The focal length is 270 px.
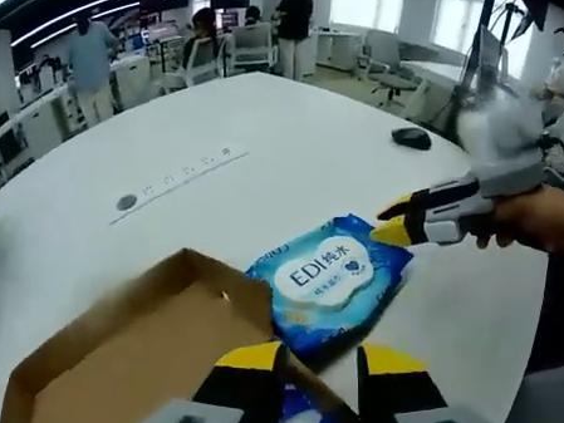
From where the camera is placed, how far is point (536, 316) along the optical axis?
216 mm

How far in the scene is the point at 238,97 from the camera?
30.40 inches

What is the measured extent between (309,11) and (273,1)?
2377mm

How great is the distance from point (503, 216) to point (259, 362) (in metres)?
0.209

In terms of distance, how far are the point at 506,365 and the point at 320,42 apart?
4.699 metres

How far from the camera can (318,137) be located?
0.553 metres

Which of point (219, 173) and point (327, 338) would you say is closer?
point (327, 338)

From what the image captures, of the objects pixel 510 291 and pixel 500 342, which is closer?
pixel 500 342

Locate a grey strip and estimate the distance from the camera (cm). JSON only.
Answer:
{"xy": [177, 170], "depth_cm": 47.0}

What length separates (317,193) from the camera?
16.13 inches

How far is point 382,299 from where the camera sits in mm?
270

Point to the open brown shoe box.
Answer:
(111, 380)

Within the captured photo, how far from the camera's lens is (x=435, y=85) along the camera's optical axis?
64.36 inches

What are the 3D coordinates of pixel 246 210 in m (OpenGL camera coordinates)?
(-0.051, 0.002, -0.383)

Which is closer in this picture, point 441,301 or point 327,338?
point 327,338

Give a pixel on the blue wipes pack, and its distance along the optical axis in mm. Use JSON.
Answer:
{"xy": [330, 280], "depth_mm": 247}

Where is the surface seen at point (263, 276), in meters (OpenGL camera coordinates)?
(-0.019, -0.064, -0.255)

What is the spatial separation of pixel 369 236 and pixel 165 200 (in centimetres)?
31.9

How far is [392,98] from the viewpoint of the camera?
2579 mm

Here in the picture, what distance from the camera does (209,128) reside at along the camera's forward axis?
600mm

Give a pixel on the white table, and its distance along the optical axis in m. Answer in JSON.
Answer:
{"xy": [236, 147], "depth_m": 0.522}
